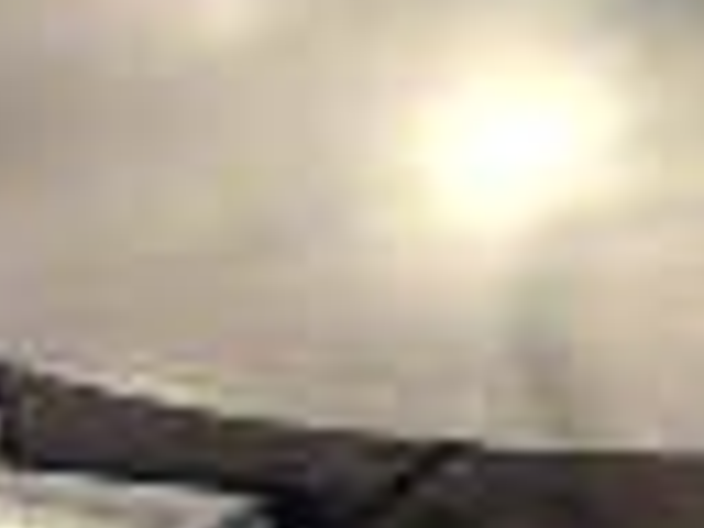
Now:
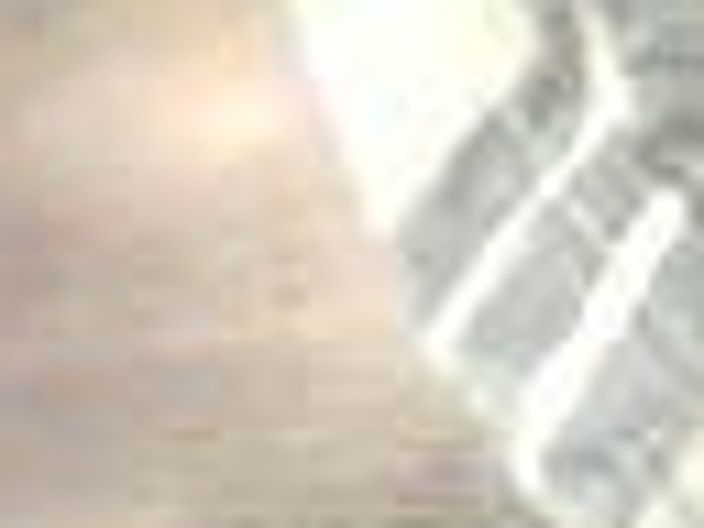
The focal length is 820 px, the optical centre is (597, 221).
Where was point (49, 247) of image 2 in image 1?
out of view
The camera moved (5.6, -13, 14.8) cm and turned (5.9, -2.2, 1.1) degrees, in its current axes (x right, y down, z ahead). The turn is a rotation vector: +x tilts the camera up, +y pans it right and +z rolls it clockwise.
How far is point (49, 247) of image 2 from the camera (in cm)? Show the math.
Match in image 1: out of view, so can't triangulate
Estimated depth ≈ 16.5 cm
